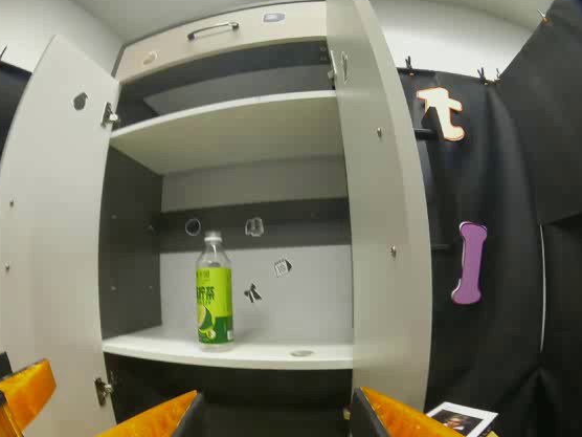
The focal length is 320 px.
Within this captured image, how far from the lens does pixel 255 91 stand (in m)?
0.703

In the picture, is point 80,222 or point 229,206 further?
point 229,206

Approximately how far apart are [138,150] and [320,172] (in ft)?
1.374

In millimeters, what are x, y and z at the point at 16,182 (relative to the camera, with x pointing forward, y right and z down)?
(315, -386, -94)

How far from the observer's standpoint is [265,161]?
0.767 meters

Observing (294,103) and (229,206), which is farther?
(229,206)

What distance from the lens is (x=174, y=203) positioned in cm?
78.6

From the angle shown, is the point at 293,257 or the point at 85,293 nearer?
the point at 85,293

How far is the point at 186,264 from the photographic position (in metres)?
0.753

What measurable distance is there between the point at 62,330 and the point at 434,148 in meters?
1.145

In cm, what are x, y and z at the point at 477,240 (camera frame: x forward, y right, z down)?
(89.8, 61.2, 4.3)

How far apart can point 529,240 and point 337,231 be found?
76.5 cm

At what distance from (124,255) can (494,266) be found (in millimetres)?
1071

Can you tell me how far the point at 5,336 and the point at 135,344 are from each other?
0.865 feet

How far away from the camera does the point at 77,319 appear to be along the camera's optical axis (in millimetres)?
432

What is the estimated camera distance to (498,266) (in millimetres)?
872

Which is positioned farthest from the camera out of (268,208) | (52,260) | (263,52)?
(268,208)

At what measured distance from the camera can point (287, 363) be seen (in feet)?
1.300

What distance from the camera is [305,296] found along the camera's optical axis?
2.275ft

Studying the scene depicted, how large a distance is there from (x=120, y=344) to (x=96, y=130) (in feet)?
1.551

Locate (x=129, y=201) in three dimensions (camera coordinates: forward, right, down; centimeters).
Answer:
(63.3, -35.0, -5.8)

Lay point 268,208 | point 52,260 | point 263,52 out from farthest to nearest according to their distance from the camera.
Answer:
point 268,208 → point 263,52 → point 52,260

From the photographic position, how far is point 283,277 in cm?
71.0
